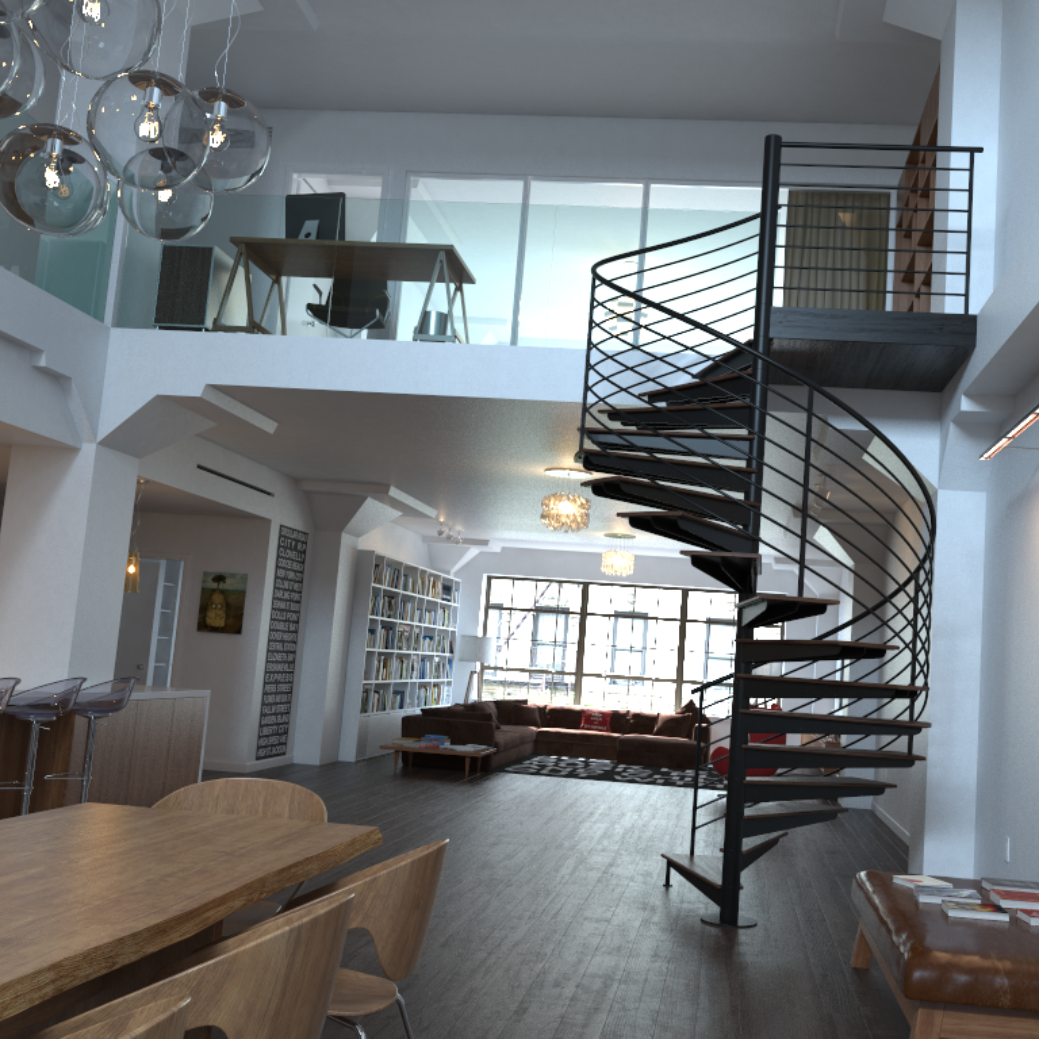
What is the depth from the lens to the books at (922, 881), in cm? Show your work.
Opposite edges: (892, 881), (952, 883)
True span parallel to the image plane ≈ 25.5 cm
Span in pixels = √((952 - 892)² + (883 - 881)²) = 60 px
Focal length ≈ 1200 px
Distance from the camera = focal length · true span / span in pixels = 1200 · 25.5 / 60 = 510.0 cm
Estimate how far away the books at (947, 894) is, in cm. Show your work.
Opposite edges: (913, 895), (981, 895)
True span parallel to the image plane ≈ 27.3 cm
Span in pixels = 981 - 913 = 68 px
Distance from the camera = focal length · true span / span in pixels = 1200 · 27.3 / 68 = 481.8 cm
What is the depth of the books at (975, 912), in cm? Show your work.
Opposite edges: (941, 909), (1009, 915)
True span parallel to the image plane ≈ 25.7 cm
Span in pixels = √((1009 - 941)² + (915 - 909)²) = 68 px
Distance from the camera = focal length · true span / span in pixels = 1200 · 25.7 / 68 = 453.5 cm
